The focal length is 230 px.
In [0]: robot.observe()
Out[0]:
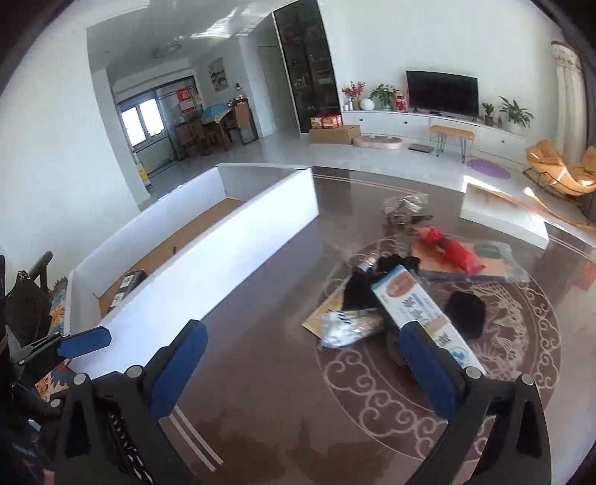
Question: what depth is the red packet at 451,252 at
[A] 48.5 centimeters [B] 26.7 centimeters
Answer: B

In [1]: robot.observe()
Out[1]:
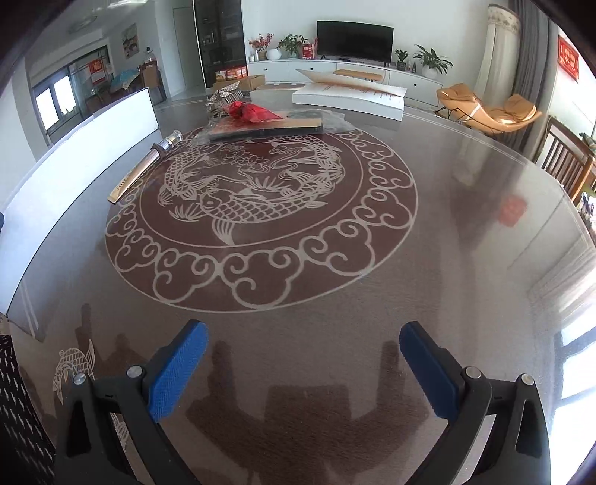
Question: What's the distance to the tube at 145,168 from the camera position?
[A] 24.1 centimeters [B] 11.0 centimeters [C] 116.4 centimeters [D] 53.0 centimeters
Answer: A

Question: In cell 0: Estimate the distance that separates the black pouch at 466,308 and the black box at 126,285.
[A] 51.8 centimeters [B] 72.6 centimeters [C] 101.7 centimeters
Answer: A

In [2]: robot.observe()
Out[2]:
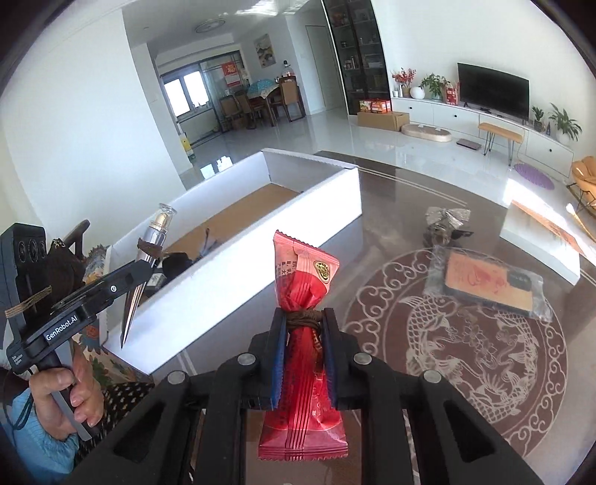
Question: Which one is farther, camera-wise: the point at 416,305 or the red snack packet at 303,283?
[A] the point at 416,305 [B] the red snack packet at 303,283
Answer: A

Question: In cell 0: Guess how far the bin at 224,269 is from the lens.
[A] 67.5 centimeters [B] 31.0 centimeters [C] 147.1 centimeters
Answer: B

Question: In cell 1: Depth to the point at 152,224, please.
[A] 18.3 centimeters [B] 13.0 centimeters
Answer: A

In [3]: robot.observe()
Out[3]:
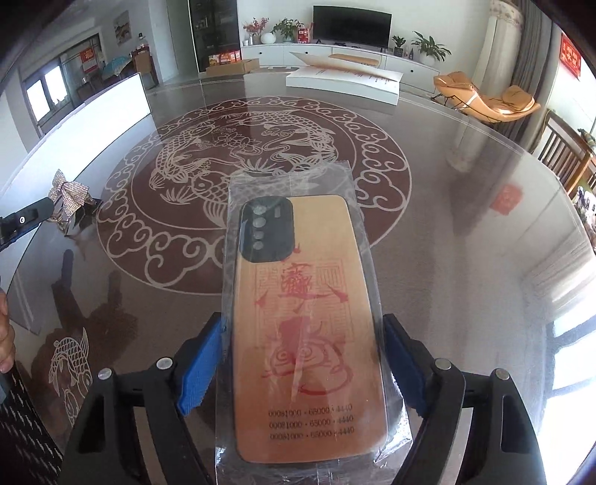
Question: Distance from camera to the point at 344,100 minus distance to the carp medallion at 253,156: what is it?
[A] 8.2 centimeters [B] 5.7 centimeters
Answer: A

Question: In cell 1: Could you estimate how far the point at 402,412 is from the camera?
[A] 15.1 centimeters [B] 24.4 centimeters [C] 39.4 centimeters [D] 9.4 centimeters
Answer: D

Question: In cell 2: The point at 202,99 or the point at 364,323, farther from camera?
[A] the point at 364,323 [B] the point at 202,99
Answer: B

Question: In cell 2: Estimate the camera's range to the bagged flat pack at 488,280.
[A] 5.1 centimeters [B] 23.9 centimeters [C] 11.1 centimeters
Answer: B

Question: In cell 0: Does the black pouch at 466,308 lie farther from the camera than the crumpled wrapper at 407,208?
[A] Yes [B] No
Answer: B

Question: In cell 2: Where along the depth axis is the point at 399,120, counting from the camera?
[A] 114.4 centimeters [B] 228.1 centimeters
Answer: B

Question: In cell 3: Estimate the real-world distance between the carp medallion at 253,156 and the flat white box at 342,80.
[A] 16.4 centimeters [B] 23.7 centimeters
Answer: B

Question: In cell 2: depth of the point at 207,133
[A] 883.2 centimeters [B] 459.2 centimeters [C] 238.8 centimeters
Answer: B

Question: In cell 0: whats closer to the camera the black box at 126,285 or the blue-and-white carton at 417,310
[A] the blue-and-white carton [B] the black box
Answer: A

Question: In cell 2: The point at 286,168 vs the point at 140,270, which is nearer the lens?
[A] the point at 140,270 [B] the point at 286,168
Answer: A

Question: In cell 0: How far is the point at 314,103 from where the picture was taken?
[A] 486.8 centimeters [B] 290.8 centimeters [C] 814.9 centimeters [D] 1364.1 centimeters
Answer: B

